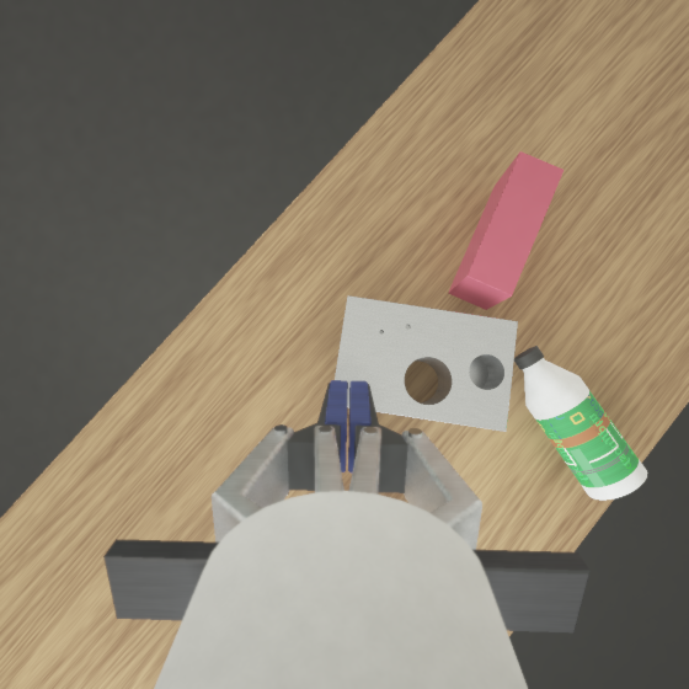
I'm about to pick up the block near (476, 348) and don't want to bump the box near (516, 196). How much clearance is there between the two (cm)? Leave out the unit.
2.3
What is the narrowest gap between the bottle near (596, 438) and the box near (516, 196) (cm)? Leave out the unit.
6.4
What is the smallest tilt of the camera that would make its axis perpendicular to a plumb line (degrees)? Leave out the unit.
84
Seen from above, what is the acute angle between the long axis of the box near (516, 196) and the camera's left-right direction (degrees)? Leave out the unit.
66
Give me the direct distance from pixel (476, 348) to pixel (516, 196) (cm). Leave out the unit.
17.0
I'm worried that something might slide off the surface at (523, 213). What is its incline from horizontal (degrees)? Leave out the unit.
0
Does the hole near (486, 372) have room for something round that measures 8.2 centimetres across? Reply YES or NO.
NO
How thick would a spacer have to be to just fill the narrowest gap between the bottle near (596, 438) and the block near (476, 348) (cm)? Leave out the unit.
1.3
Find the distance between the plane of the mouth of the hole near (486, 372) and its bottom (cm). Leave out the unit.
4.8
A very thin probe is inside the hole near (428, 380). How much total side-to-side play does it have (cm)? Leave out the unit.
5.1
